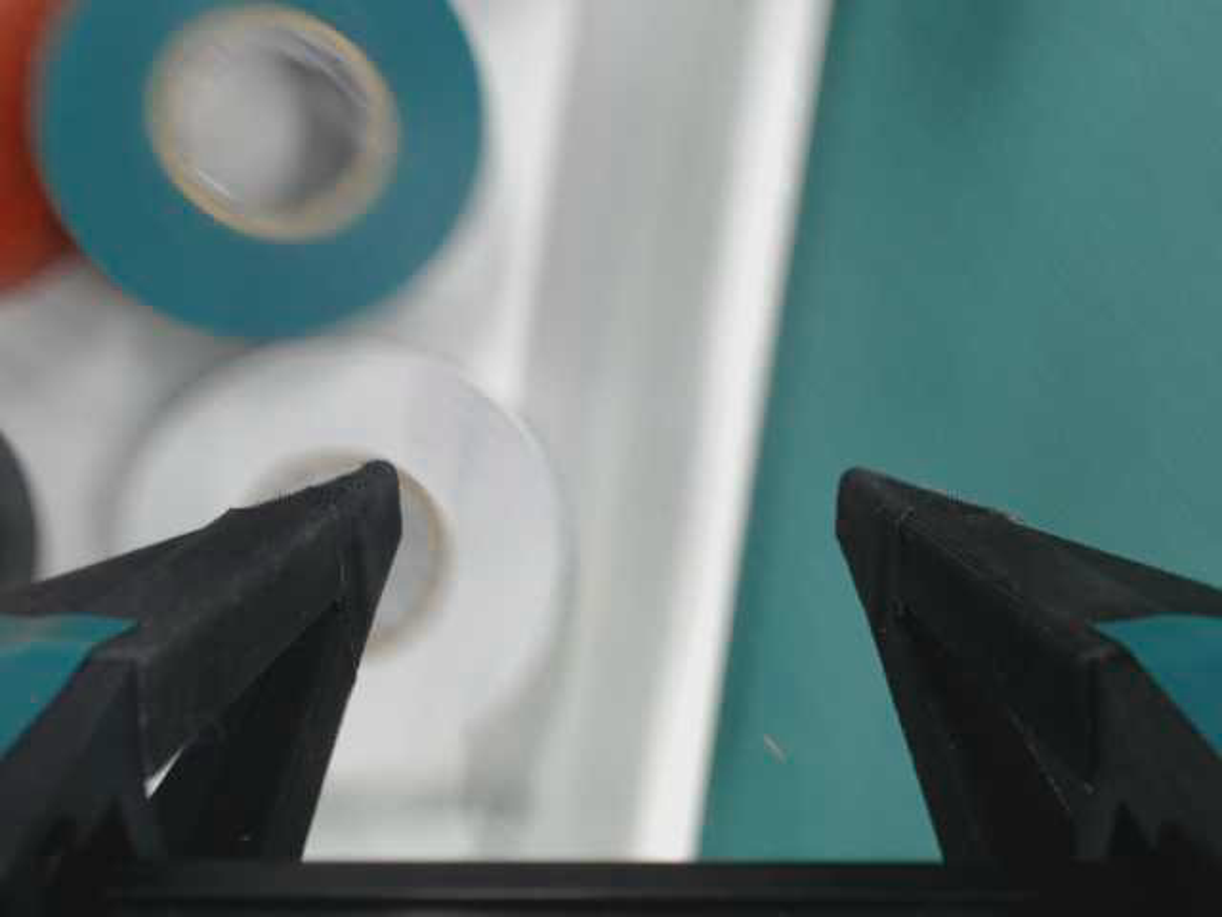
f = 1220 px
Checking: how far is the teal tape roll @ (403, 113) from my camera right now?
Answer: The depth of the teal tape roll @ (403, 113) is 20.6 centimeters.
